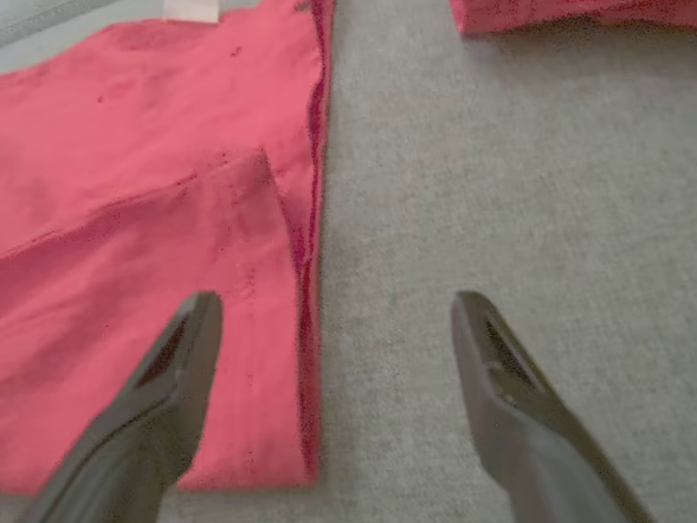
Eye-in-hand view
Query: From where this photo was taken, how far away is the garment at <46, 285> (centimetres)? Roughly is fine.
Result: 18 centimetres.
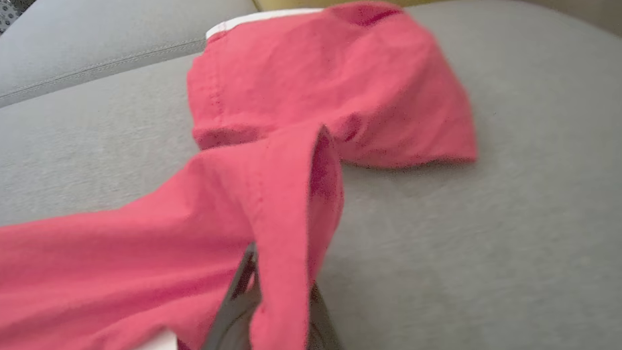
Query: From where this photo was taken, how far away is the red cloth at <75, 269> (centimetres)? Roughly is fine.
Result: 13 centimetres.
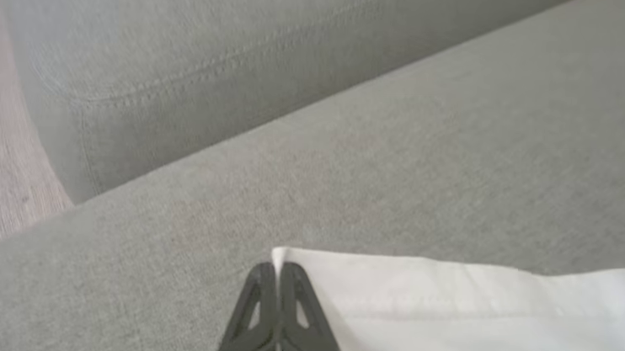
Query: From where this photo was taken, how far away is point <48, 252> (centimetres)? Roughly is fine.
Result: 18 centimetres.
